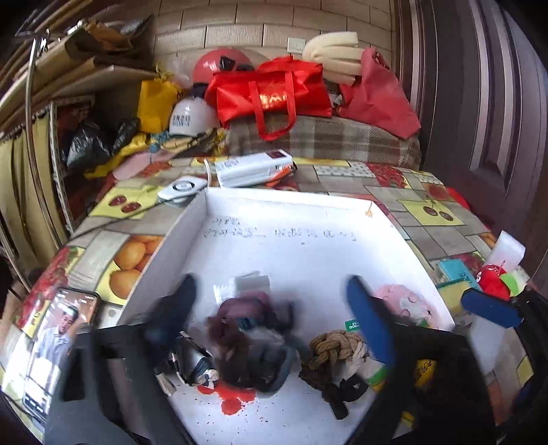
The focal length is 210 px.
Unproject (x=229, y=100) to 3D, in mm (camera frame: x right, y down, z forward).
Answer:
(-126, -389, 572)

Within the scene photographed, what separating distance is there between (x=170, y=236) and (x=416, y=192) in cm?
54.1

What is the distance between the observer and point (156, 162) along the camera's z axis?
520 mm

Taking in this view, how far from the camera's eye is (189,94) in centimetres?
69.2

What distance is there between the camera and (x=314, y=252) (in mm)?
242

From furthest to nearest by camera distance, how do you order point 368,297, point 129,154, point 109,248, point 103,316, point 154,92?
1. point 129,154
2. point 154,92
3. point 109,248
4. point 103,316
5. point 368,297

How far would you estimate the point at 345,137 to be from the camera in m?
0.65

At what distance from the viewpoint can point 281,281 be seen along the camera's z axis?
0.20 metres

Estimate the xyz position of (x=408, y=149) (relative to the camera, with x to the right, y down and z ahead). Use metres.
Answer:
(0.499, -0.270, 0.607)

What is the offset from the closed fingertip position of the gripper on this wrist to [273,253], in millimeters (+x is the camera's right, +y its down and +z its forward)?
(4, -1, 106)

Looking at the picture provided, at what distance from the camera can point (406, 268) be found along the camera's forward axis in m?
0.18

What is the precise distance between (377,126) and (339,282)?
64.9 centimetres

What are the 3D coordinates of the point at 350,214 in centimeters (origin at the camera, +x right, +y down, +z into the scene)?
(11.7, -1.4, 29.2)

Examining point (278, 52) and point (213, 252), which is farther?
point (278, 52)

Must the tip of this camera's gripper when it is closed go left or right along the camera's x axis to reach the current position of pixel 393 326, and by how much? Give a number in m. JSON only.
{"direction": "right", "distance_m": 0.048}

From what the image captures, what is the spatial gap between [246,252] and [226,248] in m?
0.02

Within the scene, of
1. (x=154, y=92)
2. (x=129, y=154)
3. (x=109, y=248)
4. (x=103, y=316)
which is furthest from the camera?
(x=129, y=154)

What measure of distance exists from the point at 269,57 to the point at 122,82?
676 mm

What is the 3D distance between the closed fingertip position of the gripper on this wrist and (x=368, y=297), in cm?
6.5

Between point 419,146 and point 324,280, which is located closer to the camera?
point 324,280

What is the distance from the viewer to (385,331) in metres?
0.06

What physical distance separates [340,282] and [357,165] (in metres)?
0.42

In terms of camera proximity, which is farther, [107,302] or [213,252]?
[213,252]

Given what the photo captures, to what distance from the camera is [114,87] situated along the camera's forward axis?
2.039 feet

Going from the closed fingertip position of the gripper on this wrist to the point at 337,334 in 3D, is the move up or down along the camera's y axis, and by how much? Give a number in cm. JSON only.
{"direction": "down", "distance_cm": 4.3}

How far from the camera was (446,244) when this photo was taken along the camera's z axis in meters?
0.27

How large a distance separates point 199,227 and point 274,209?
10.4cm
